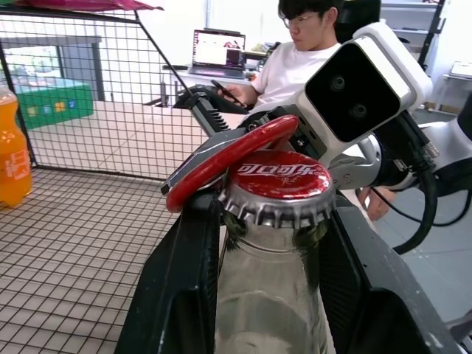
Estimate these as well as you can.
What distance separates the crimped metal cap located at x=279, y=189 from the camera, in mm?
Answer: approx. 67 mm
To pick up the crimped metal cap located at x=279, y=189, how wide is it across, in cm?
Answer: approx. 2.7 cm
